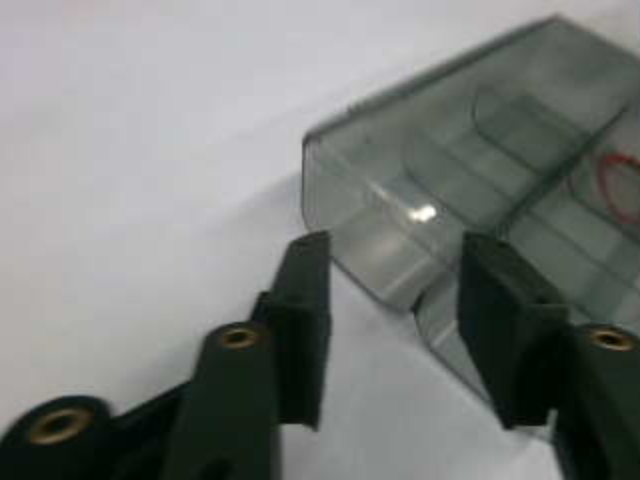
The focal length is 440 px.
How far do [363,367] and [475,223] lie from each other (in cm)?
8.8

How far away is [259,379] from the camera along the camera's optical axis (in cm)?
6.1

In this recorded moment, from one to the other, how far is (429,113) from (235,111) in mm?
101

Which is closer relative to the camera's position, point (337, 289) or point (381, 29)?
point (337, 289)

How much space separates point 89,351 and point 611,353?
0.490 ft

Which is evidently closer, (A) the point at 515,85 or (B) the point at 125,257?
(B) the point at 125,257

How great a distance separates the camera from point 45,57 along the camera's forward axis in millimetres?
247

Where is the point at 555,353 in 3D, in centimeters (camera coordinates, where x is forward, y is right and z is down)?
(7.0, 4.0, 1.9)

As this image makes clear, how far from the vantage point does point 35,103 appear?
223 millimetres

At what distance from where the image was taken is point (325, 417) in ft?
0.459

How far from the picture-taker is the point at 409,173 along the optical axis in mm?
209

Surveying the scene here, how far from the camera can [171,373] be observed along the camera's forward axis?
0.480 ft

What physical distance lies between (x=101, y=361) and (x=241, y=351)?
10.2 cm

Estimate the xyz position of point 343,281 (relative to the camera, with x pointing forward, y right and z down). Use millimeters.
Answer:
(172, 9, 16)

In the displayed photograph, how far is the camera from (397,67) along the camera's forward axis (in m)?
0.272

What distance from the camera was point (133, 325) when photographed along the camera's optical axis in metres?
0.156

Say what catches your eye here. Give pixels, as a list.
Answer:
- red rubber band (635,185)
- box (535,181)

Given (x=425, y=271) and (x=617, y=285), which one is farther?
(x=617, y=285)
